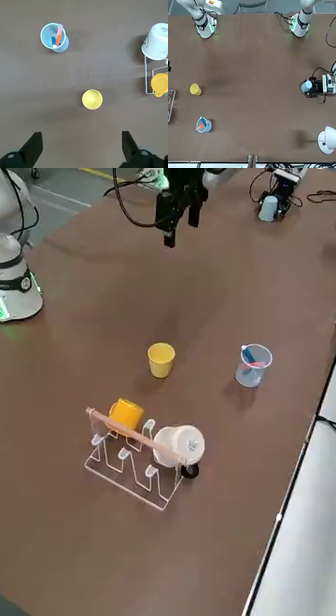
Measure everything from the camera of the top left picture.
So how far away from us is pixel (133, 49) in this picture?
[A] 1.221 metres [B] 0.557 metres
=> [B] 0.557 metres
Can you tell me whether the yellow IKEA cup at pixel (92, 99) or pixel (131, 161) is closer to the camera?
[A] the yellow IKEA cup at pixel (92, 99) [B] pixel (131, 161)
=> [B] pixel (131, 161)
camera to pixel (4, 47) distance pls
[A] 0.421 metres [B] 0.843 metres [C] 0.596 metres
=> [C] 0.596 metres
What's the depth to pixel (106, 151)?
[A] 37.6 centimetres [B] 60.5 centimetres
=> [B] 60.5 centimetres
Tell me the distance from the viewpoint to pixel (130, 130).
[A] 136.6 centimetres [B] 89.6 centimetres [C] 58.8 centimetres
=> [C] 58.8 centimetres
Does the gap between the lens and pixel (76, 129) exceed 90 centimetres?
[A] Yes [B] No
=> [B] No
